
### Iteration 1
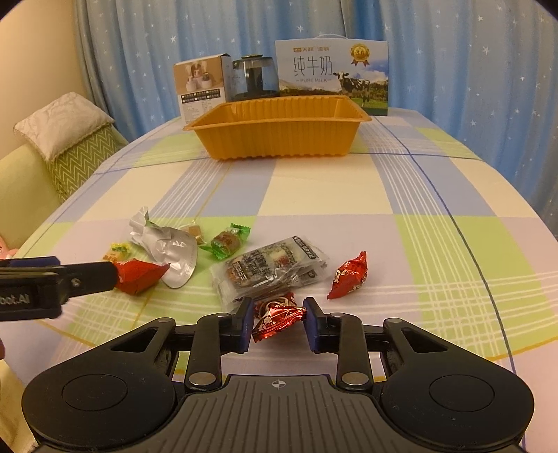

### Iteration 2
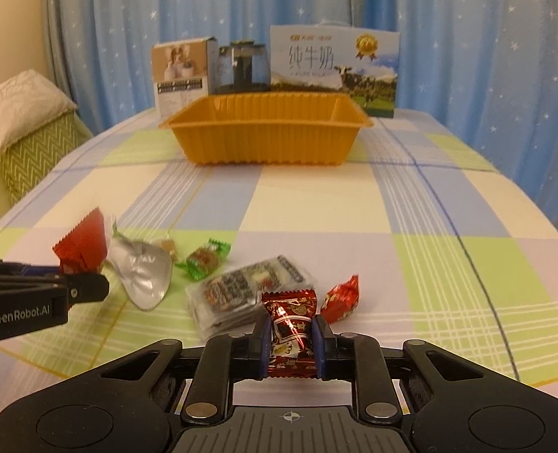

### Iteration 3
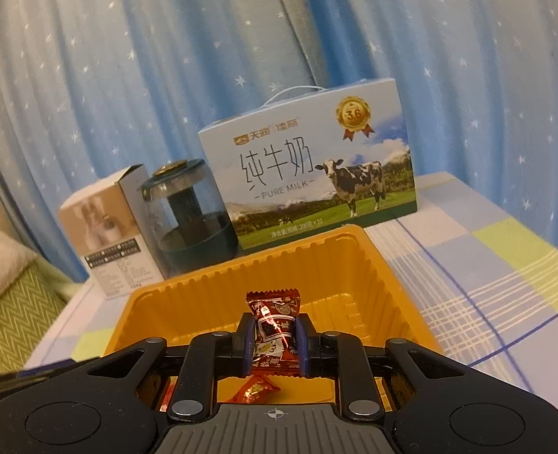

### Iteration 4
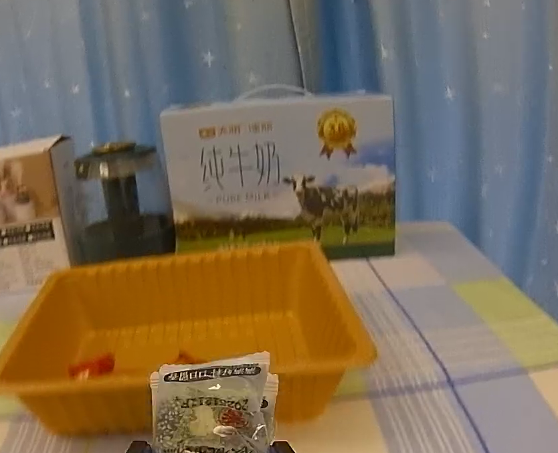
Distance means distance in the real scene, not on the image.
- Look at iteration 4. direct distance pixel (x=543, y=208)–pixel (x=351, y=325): 59.1 cm
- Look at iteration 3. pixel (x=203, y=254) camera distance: 42.1 cm
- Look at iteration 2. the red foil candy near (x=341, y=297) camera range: 19.3 cm
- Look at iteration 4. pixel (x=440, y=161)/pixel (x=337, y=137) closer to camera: pixel (x=337, y=137)
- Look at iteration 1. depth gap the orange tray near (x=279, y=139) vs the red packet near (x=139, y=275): 16.7 cm
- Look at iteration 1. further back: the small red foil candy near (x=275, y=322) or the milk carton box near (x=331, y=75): the milk carton box
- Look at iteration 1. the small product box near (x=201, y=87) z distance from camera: 57.2 cm
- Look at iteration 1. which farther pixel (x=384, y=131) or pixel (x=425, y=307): pixel (x=384, y=131)
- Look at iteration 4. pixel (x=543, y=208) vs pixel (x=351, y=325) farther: pixel (x=543, y=208)
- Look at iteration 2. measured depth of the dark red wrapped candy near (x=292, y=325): 13.5 cm
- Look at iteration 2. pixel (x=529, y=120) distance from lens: 60.3 cm
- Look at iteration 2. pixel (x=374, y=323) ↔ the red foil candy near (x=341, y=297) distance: 3.2 cm
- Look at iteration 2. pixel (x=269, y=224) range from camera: 29.9 cm
